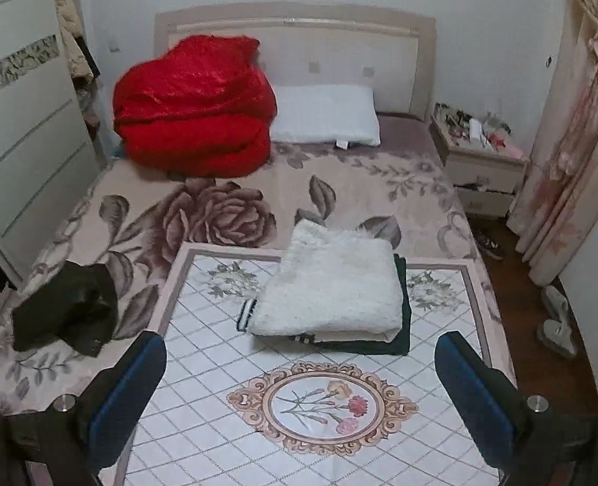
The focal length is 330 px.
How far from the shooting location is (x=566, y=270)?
3.869 feet

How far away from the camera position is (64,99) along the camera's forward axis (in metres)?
1.29

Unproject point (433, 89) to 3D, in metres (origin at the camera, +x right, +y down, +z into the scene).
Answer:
(0.677, -0.770, 1.413)

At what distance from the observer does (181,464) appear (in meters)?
0.49

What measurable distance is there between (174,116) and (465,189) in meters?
1.37

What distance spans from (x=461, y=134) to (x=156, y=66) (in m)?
1.37

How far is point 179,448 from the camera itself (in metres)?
0.51

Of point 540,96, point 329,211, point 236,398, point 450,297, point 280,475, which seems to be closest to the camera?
point 280,475

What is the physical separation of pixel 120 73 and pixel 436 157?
5.792ft

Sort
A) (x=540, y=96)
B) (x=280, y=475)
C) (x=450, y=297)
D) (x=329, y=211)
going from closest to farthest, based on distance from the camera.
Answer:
(x=280, y=475) → (x=450, y=297) → (x=329, y=211) → (x=540, y=96)

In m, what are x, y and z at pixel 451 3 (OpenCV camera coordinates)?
(0.710, -1.108, 1.082)

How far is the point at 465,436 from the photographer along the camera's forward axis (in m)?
0.52

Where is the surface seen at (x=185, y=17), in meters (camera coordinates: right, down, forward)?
(-0.561, -1.098, 1.243)

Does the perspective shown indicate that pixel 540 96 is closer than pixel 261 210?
No

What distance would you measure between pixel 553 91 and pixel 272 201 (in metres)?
1.46

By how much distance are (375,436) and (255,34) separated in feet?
5.12

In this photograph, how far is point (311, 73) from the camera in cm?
137.8

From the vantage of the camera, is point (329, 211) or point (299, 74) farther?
point (299, 74)

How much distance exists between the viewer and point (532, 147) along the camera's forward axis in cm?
136.6

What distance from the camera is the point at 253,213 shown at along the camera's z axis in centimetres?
99.9

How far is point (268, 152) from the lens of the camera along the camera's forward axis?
46.44 inches

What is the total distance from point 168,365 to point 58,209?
4.453ft

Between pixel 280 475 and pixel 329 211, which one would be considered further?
pixel 329 211
